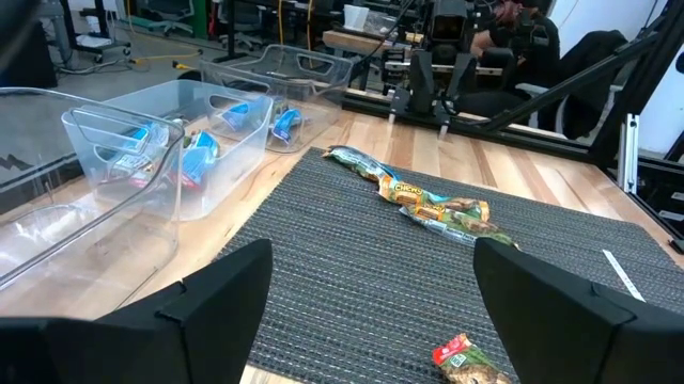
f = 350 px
is the surface at (135, 50) further away than 700 centimetres from cam
(yes/no)
=> No
is the surface at (330, 77) further away than 40 centimetres from cam
(yes/no)
=> Yes
is the surface at (616, 69) further away than 34 centimetres from cam
(yes/no)
=> Yes
